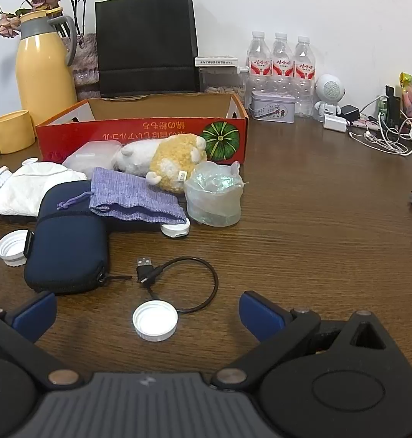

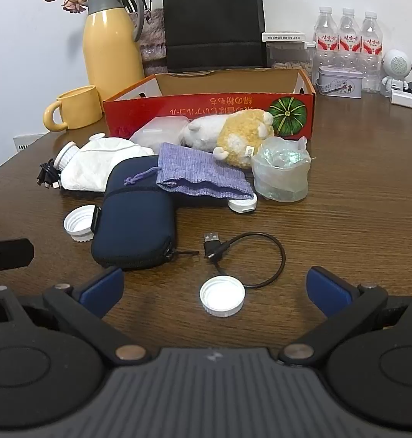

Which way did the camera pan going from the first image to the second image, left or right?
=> left
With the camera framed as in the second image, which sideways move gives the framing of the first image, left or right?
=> right
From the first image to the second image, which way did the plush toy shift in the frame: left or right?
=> right
